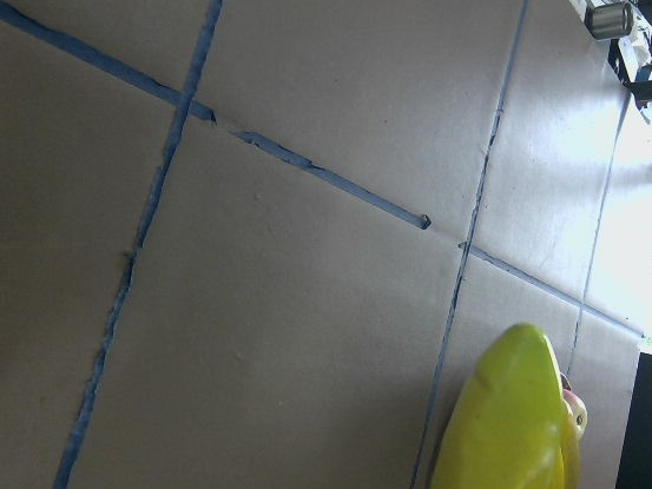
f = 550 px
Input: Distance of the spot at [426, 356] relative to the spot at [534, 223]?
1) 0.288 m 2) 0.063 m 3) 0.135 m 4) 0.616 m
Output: 1
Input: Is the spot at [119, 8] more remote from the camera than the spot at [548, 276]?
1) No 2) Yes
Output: 1
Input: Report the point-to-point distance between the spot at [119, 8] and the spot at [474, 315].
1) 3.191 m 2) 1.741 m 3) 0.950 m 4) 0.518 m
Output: 4
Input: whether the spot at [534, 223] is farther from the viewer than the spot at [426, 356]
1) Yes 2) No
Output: 1
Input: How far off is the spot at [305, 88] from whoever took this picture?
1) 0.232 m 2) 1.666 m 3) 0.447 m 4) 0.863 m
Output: 3
